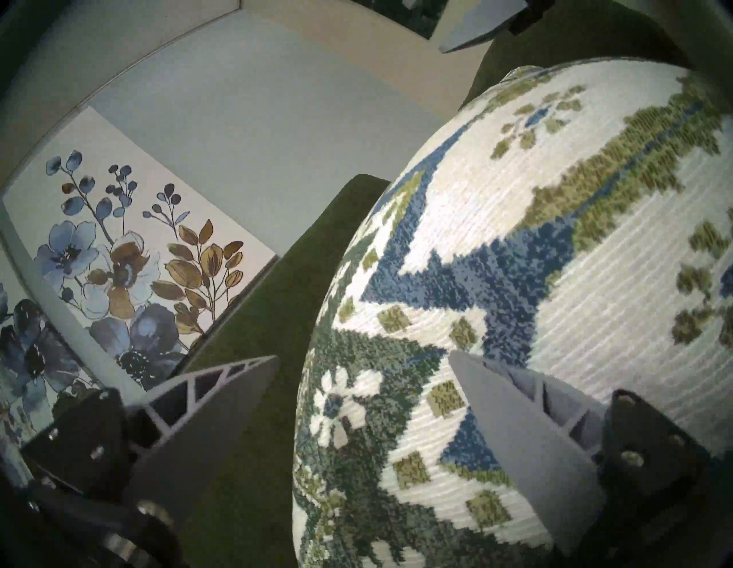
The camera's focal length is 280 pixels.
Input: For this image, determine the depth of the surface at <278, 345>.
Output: Approximately 53.9cm.
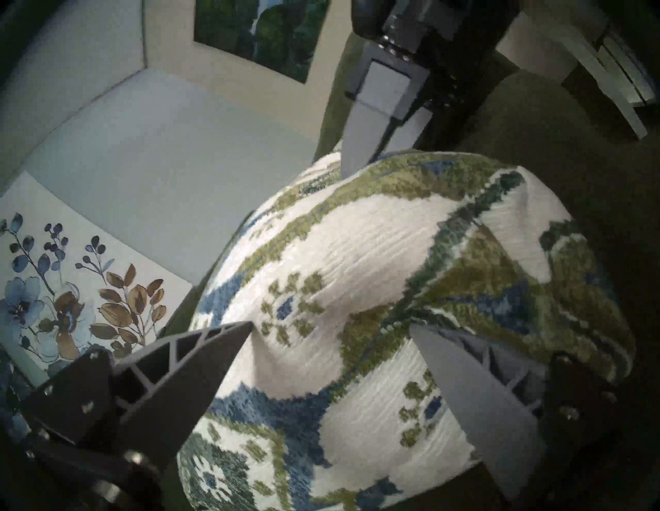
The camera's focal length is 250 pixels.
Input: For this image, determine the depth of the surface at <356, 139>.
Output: Approximately 14.4cm.
